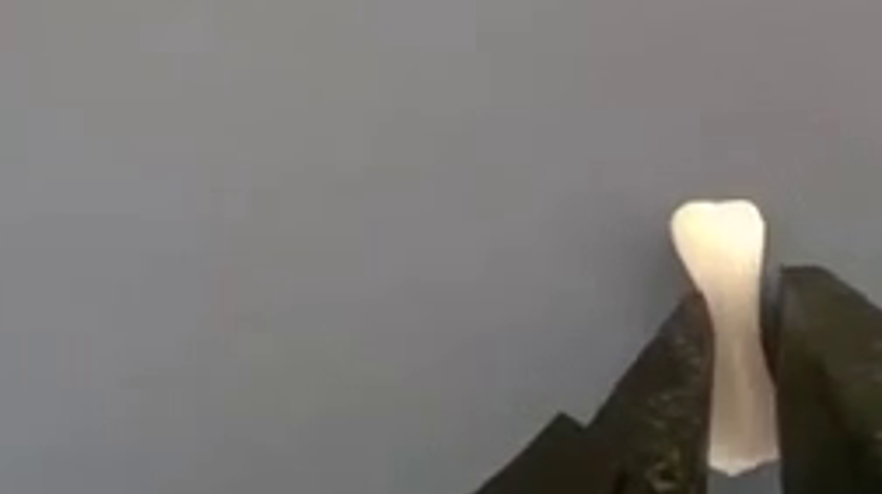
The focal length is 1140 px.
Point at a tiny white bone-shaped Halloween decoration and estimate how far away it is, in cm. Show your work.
Position in the image: (719, 243)
Edges: (715, 199), (733, 476)
Size in pixels = √((733 − 715)² + (476 − 199)²) = 278 px
True size ≈ 2.5 cm
Depth = focal length × true size / size in pixels = 1140 × 2.5 / 278 = 10.3 cm
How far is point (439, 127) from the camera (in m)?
0.11
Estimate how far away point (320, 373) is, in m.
0.11
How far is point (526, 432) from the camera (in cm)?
10.5
